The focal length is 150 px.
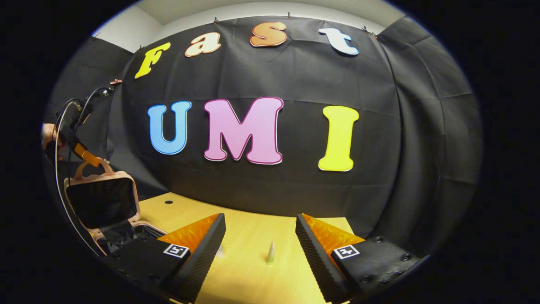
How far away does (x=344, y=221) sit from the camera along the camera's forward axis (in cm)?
59.9

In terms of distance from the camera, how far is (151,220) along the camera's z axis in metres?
0.47

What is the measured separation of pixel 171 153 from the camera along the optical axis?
662 mm

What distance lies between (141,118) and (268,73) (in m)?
0.81

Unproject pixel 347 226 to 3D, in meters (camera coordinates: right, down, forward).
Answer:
(0.375, 0.397, 0.551)

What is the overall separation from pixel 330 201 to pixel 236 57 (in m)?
0.89

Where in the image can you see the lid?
[101,199]

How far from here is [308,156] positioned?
588mm

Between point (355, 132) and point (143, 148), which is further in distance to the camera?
point (143, 148)

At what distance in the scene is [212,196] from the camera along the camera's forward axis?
0.73 m

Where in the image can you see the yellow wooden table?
(250,276)

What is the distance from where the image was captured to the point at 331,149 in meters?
0.57

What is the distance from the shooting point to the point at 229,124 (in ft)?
1.97

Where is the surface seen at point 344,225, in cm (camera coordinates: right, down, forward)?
(36.8, 39.7, 56.5)

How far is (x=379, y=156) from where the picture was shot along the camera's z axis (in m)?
0.54

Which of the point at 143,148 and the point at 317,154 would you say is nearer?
the point at 317,154

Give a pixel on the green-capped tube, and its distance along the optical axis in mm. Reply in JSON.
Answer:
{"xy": [271, 253], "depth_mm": 330}

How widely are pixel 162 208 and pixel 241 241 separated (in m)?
0.51

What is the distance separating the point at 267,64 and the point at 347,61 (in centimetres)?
38.7
